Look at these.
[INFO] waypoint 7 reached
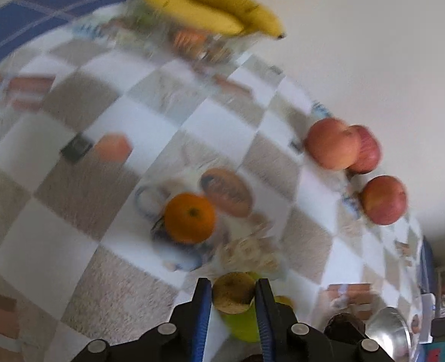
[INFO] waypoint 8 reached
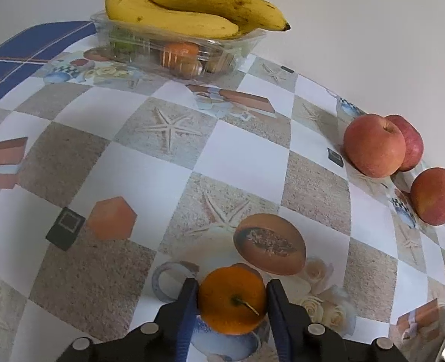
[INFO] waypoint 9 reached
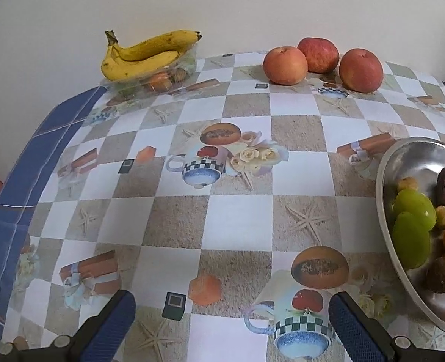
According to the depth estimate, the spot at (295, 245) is 20 cm from the camera.
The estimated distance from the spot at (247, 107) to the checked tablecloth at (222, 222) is 18 cm.
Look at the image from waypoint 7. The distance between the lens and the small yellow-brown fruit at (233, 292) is 12 cm.
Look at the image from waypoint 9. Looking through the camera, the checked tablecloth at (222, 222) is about 23 cm away.
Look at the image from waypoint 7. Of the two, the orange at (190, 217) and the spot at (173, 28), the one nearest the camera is the orange at (190, 217).
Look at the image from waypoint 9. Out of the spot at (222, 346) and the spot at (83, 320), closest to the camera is the spot at (222, 346).
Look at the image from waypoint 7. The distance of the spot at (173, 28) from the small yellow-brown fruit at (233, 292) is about 30 cm.
